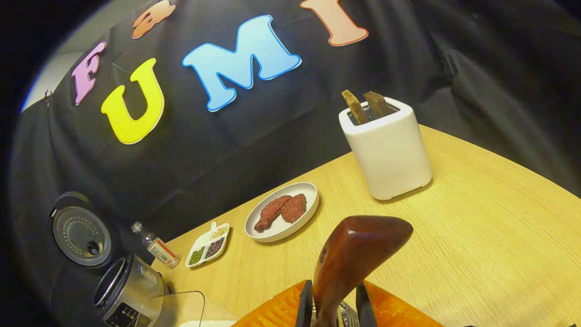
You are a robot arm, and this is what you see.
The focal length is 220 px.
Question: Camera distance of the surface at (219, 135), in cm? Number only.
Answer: 75.5

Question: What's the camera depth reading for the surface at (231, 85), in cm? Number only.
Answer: 71.2

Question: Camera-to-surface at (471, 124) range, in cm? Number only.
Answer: 57.4

